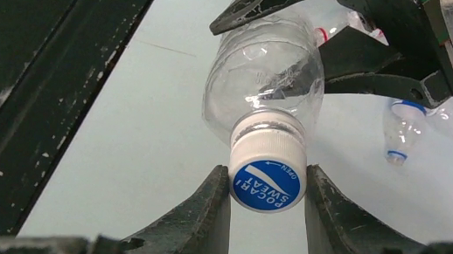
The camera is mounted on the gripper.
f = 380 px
**Question:** Does the white bottle cap at (268, 167) measure less than 0.49 inches from side to side?
[A] Yes
[B] No
**Answer:** [B]

**Question:** what is distance of the white bottle cap at (268, 167) to the camera
[A] 5.2 inches
[B] 14.8 inches
[C] 25.0 inches
[D] 8.8 inches
**Answer:** [A]

